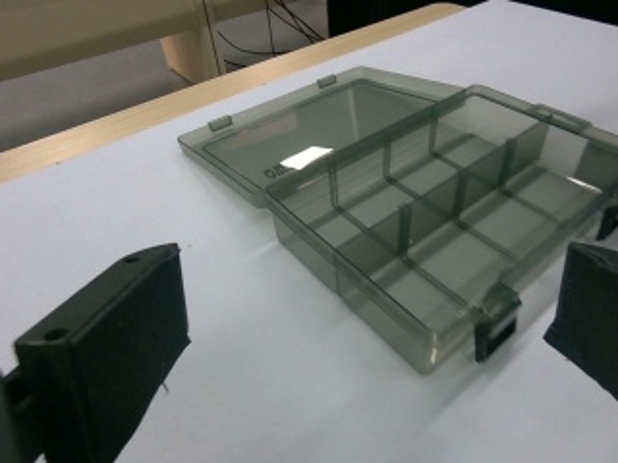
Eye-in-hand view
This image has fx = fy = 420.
Query: Pixel 429,299 to the box at 450,215, how far? I need it in inches. Answer in a sentence.
Result: The direct distance between pixel 429,299 and the box at 450,215 works out to 2.5 inches.
Query: Could you work out the distance between pixel 33,108 and pixel 250,409? I need it in inches. Answer in a sentence.
Result: The distance from pixel 33,108 to pixel 250,409 is 86.4 inches.
Query: Check whether the distance from the camera to the box at 450,215 exceeds 5.5 inches.
Result: Yes.
Query: Is pixel 433,66 set back farther from the camera than pixel 429,299?
Result: Yes.
Query: If I drew a straight line from pixel 296,60 to pixel 414,193, how long would it be? I need it in inches. Tell me briefly.
Result: Straight-line distance, pixel 296,60 to pixel 414,193: 12.4 inches.
Query: Please identify which of pixel 250,409 and pixel 296,60 is nearest the camera. Answer in a sentence.
Result: Depth-wise, of pixel 250,409 and pixel 296,60, the nearer is pixel 250,409.
Query: Which is nearer to the camera, would you say: pixel 414,193 or pixel 33,108? Answer in a sentence.
Result: Measured from the camera, the closer of pixel 414,193 and pixel 33,108 is pixel 414,193.
